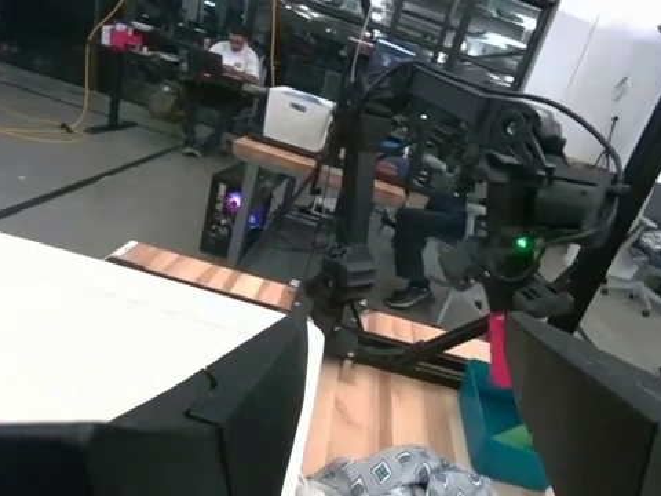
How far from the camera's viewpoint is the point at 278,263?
2574mm

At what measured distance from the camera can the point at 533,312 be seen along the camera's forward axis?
455 mm

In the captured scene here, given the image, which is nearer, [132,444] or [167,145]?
[132,444]

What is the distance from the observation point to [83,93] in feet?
15.070

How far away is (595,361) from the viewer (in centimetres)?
7.3

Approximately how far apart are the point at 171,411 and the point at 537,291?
1.555 feet

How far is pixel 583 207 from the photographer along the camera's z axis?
421 millimetres

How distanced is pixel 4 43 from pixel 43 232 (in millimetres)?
3183

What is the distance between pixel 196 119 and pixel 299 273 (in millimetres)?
2591

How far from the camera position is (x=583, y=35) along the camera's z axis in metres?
3.725

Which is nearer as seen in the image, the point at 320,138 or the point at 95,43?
the point at 320,138

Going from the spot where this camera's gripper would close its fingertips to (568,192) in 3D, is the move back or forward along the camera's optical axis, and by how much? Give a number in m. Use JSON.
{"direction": "forward", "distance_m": 0.320}

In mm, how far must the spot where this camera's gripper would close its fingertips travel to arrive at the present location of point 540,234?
408

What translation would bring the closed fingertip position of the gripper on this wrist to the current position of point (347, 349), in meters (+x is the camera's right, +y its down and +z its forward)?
(0.009, 0.144, 0.616)

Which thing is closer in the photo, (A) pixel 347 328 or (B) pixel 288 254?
(A) pixel 347 328

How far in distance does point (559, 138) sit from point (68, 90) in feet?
17.091

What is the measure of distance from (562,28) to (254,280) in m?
4.160

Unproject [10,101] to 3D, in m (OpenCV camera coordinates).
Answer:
(-2.841, -1.309, 4.234)

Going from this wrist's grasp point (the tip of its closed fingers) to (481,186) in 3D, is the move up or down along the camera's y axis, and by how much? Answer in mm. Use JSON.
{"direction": "up", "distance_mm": 89}

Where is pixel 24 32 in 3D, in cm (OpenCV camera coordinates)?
(-289.0, -204.6, 449.7)

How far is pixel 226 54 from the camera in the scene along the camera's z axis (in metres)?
4.149

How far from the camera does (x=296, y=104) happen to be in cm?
206.4

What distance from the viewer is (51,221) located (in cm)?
265.0

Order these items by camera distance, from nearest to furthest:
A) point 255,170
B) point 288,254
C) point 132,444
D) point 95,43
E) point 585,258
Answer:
point 132,444, point 585,258, point 255,170, point 288,254, point 95,43

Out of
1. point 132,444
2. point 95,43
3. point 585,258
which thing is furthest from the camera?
point 95,43

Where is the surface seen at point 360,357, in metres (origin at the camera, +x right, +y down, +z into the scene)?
(0.051, 0.183, 0.745)

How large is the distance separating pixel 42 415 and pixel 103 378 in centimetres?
7.8
